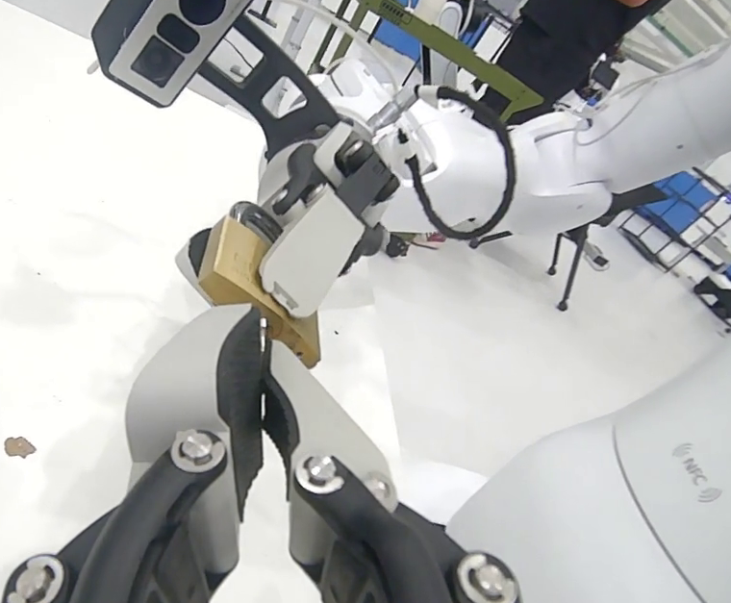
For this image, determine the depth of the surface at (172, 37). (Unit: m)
0.178
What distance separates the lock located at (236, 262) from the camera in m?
0.132
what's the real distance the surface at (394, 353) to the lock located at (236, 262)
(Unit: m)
1.590
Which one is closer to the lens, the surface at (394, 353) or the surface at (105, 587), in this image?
surface at (105, 587)
